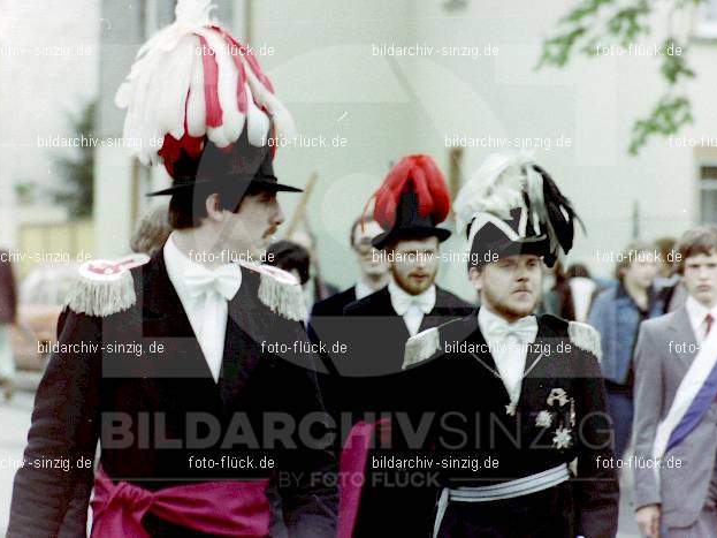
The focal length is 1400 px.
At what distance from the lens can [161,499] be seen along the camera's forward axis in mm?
3410

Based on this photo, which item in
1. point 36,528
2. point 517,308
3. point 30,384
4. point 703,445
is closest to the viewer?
point 36,528

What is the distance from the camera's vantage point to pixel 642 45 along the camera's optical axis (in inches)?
474

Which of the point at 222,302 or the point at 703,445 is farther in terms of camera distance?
the point at 703,445

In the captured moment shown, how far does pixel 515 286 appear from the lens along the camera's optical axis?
4.54 meters

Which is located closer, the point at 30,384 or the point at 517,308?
the point at 517,308

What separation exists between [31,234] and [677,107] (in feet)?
37.9

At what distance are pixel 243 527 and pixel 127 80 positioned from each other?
1283 millimetres

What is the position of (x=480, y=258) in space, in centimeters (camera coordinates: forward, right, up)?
(466, 41, 3)

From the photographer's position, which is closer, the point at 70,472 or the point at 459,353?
the point at 70,472

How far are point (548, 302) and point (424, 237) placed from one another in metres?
3.13

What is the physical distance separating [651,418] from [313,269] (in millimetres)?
2829

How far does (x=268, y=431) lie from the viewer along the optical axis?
353 centimetres

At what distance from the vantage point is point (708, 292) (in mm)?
6222

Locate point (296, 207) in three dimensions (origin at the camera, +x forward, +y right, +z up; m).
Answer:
(10.04, -0.44, 0.44)

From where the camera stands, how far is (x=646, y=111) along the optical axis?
13061 mm

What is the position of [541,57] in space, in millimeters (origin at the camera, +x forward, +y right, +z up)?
(9874, 1288, 1490)

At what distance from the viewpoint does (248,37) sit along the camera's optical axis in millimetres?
12649

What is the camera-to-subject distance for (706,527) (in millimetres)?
6003

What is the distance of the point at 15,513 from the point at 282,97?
7.18 m

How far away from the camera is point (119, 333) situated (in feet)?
11.4

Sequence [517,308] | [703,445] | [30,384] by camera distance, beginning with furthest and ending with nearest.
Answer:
1. [30,384]
2. [703,445]
3. [517,308]

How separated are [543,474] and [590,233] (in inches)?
330
